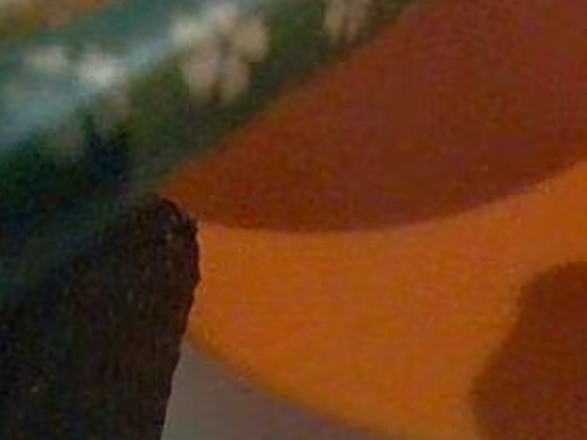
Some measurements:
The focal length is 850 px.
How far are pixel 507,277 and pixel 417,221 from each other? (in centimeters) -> 1.4 cm
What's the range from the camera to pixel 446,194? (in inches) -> 4.5 in
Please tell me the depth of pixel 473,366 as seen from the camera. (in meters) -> 0.097 m
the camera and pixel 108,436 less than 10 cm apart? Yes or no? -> Yes
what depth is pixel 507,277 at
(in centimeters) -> 10.5 cm
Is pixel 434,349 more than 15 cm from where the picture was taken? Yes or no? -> No
